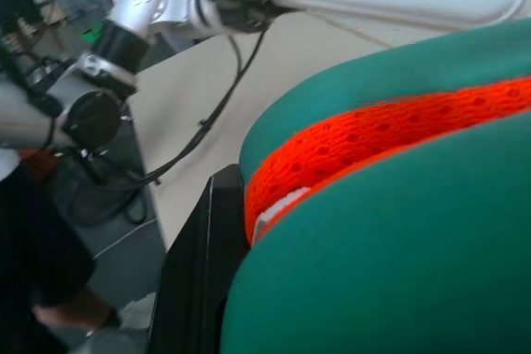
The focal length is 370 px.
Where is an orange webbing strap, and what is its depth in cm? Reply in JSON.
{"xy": [351, 141], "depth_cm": 6.4}
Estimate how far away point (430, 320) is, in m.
0.05
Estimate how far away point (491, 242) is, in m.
0.05
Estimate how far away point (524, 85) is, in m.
0.07
